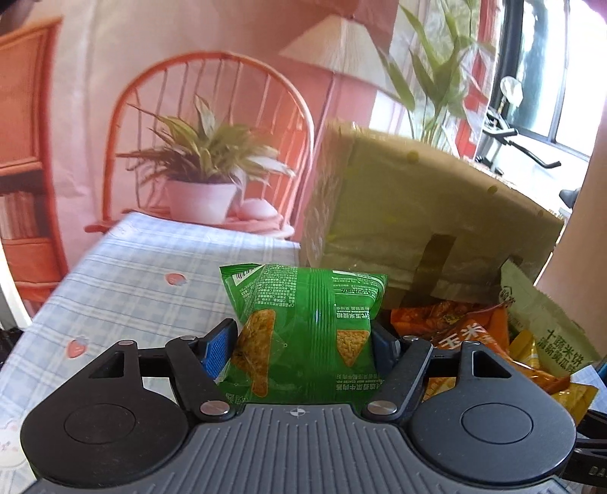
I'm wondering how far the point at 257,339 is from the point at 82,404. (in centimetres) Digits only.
9.1
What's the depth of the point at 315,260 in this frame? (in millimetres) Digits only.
277
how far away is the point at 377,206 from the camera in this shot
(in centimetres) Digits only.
23.5
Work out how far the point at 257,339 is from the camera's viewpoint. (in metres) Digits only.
0.134
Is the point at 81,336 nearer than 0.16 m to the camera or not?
Nope.
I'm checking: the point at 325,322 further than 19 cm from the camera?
Nope.
